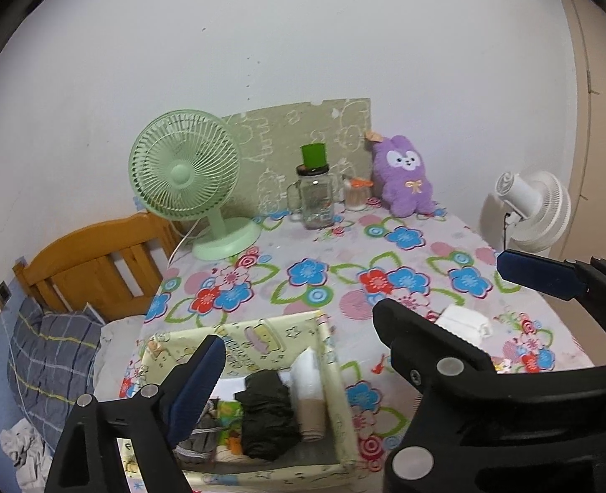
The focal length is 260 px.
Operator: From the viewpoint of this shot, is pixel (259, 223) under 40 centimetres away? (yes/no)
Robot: no
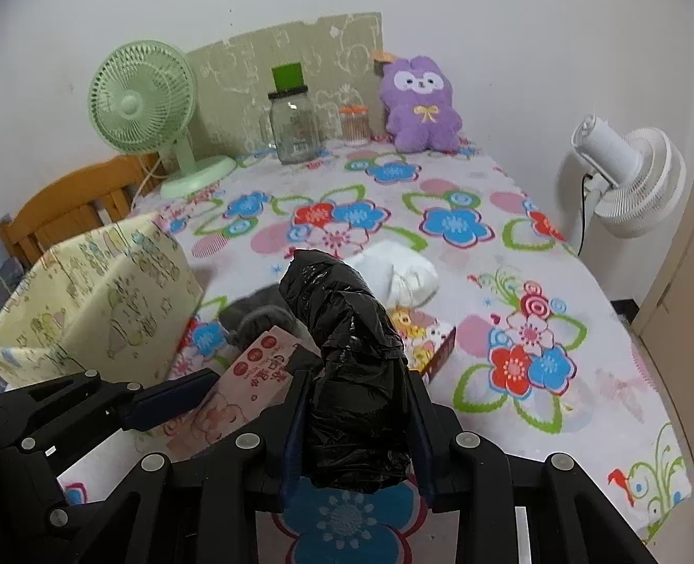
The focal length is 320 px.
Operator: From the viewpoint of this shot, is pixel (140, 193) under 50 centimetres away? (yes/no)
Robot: no
